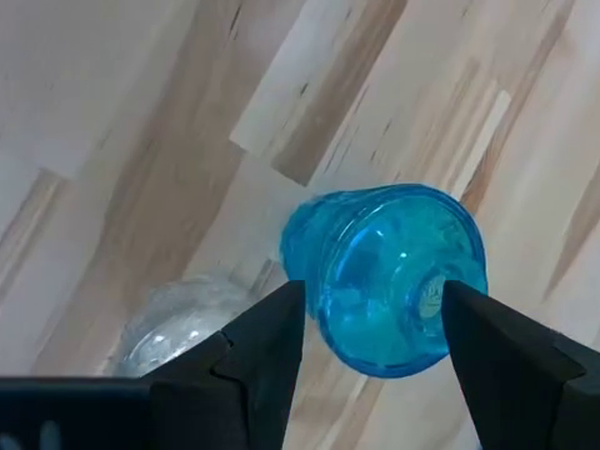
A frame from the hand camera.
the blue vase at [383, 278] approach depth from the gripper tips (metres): 0.021
